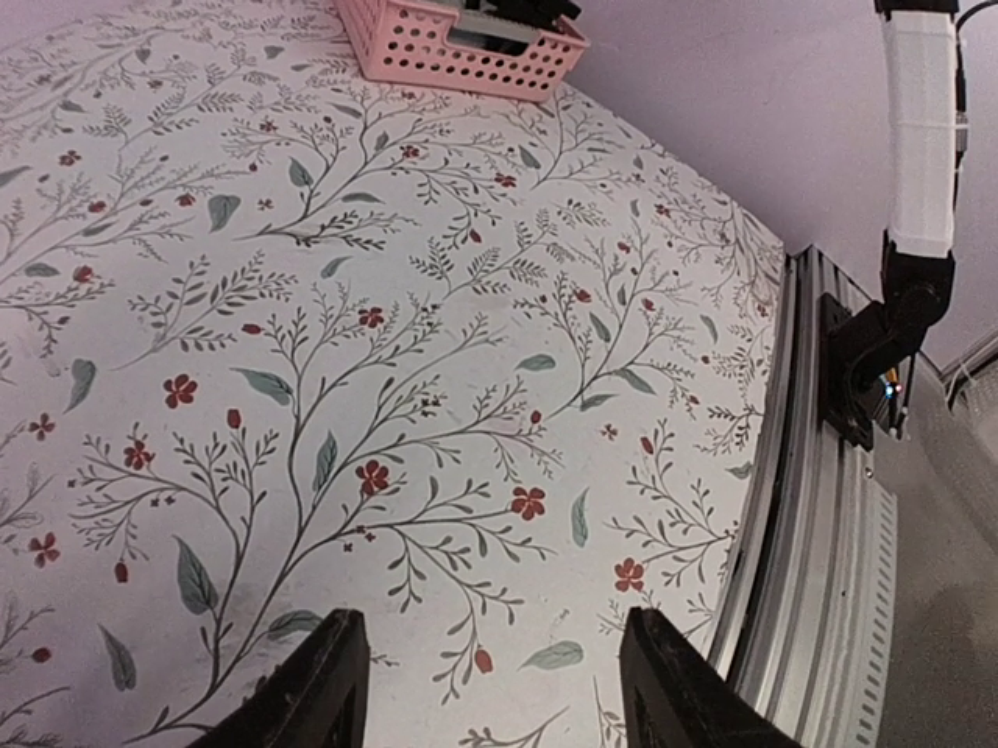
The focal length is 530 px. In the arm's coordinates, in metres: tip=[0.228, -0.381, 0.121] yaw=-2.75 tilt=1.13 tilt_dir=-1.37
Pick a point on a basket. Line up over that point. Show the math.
Basket: at (403, 39)
Going straight down, the gripper lands at: (384, 668)
Offset right in the image ≈ -0.059 m, ignoring height (the point only appears right of the landing spot because of the viewpoint)
Offset up in the image ≈ 0.421 m
Image right, in the arm's axes = (cos(yaw), sin(yaw)) = (cos(-2.75), sin(-2.75)) = (-0.924, -0.382)
Image up, in the arm's axes = (-sin(yaw), cos(yaw)) = (0.382, -0.924)
Move = offset right × image right + offset up × image up = -0.059 × (-0.924, -0.382) + 0.421 × (0.382, -0.924) = (0.215, -0.366) m
Target = tip + move = (0.228, -0.381) + (0.215, -0.366) = (0.443, -0.747) m
Distance to move = √(0.215² + (-0.366)²) = 0.424 m
Lined up to begin with (within 0.02 m)? 0.424 ≥ 0.02, so no
